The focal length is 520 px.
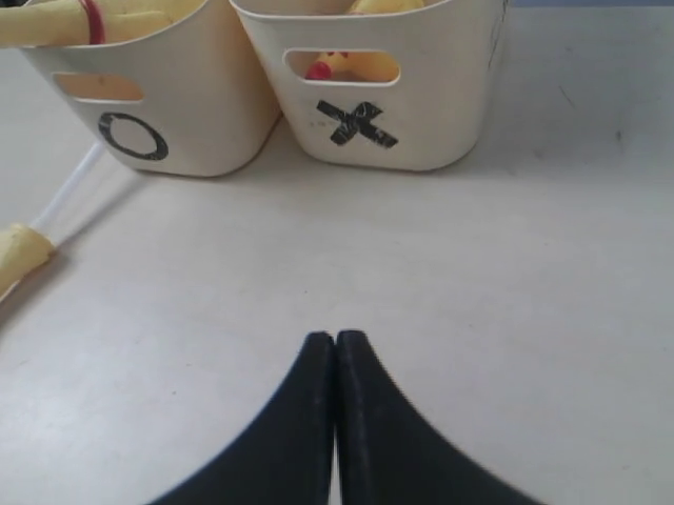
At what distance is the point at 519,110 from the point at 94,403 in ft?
1.261

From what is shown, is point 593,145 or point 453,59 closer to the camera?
point 453,59

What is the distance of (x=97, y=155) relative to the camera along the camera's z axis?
515 millimetres

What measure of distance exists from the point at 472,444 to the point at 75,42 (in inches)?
14.46

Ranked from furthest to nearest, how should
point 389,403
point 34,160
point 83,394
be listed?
1. point 34,160
2. point 83,394
3. point 389,403

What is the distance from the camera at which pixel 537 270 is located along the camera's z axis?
33.2cm

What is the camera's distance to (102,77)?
0.387m

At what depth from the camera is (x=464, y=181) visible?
39.3 centimetres

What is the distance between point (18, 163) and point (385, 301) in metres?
0.425

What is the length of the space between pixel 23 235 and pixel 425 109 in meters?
0.320

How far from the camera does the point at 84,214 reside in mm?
465

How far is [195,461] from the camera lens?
30.4 centimetres

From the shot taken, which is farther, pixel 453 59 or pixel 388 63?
pixel 388 63

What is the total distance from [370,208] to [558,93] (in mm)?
189

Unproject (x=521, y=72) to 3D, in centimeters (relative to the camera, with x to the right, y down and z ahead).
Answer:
(16.4, -14.0, 46.0)

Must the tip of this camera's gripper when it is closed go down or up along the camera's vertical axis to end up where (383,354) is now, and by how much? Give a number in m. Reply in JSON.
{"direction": "down", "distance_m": 0.044}

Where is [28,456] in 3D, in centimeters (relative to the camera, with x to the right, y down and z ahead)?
(-19.3, 14.2, 33.0)

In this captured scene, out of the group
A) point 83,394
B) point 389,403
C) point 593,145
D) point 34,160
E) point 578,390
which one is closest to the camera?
point 389,403

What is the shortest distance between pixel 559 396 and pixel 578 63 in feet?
0.985

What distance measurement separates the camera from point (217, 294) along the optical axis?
376 mm

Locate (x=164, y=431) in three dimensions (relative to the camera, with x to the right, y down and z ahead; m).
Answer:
(-0.104, 0.123, 0.319)

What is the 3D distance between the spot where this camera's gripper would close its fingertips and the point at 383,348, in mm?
208

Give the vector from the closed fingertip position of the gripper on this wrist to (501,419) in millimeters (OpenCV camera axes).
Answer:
(90, 70, 161)

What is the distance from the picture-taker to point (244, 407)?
317mm

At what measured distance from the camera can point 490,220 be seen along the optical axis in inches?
14.36

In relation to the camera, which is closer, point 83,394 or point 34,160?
point 83,394

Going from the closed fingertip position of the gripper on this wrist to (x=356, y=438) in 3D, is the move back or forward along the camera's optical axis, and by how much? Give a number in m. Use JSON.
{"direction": "back", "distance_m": 0.044}
